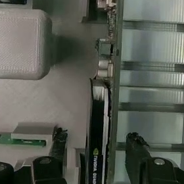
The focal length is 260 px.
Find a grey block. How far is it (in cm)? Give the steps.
Pixel: (14, 41)
Edges: (12, 79), (16, 7)
Size in pixels = √((16 − 12)² + (79 − 7)²) = 72 px
Actual size ≈ 2.9 cm
Depth = focal length × actual size / size in pixels = 260 × 2.9 / 72 = 10.5 cm
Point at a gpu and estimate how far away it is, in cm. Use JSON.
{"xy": [107, 65], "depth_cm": 17.6}
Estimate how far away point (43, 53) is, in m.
0.105
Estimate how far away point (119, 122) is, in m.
0.254
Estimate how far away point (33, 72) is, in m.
0.104
